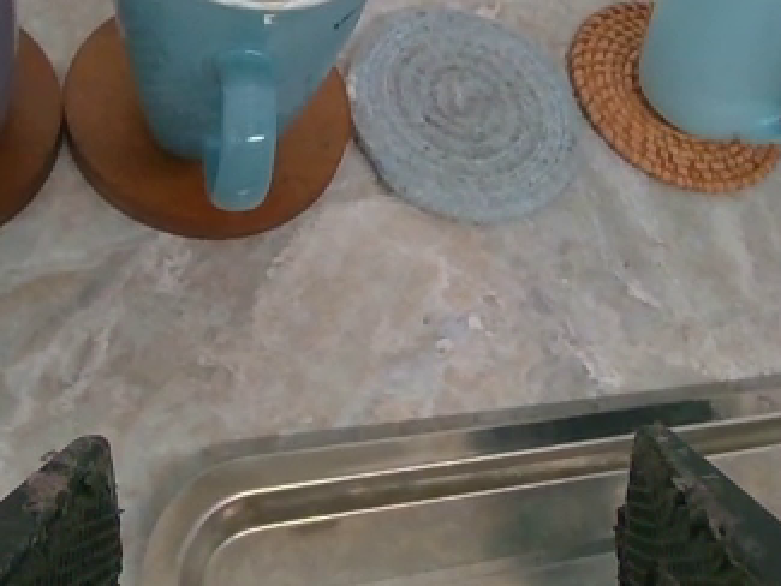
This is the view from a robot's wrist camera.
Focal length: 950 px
With the least rotation, the arm should get the woven orange coaster located at 604,56 off the edge of the image. Should the camera yaw right or left?
Left

To move the woven orange coaster located at 604,56 toward the middle of the image, do I slide it left or right?
Left

